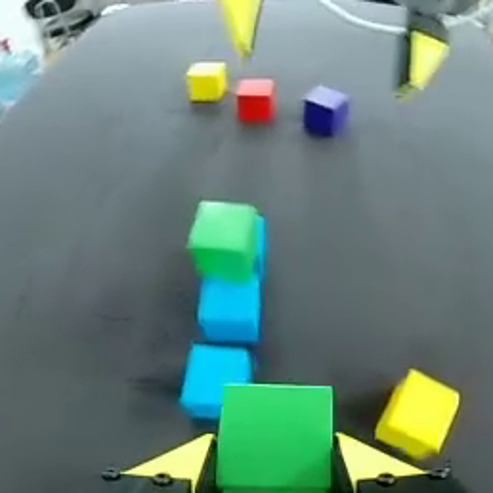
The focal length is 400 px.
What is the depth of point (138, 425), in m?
0.206
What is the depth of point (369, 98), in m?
0.377
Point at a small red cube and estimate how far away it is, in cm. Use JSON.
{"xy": [257, 92], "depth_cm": 32.7}
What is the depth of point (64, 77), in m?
0.433
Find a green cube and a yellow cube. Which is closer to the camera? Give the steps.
Green cube: pixel (278, 427), depth ≈ 10.4 cm
Yellow cube: pixel (421, 407), depth ≈ 18.0 cm
Compare the depths: 10.4 < 18.0
Closer: green cube
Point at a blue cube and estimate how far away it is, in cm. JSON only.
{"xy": [213, 365], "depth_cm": 19.4}
